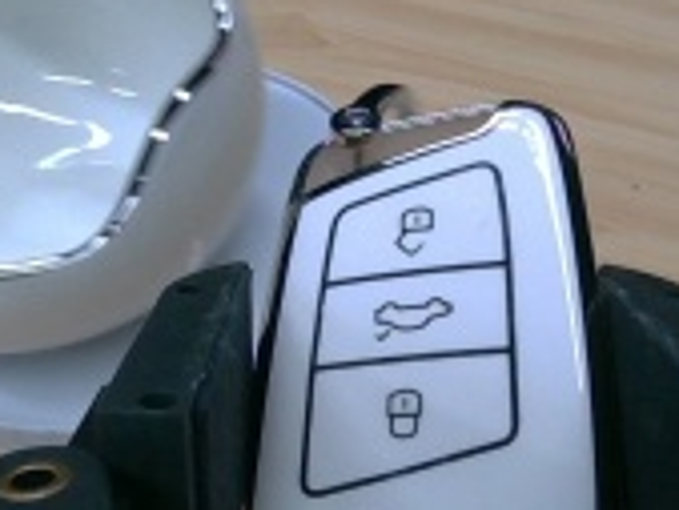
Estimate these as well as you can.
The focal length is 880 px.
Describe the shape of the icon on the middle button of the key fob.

a car outline

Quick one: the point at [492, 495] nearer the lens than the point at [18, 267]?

Yep.

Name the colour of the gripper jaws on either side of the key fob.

very dark green or black

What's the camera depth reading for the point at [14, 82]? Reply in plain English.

It's 27.9 cm away.

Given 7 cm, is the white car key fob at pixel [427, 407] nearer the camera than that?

Nope.

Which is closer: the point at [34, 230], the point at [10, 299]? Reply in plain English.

It's the point at [10, 299].

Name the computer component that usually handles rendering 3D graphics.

the graphics card (GPU)

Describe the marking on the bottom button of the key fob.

It has a closed padlock symbol outlined in a dark colour.

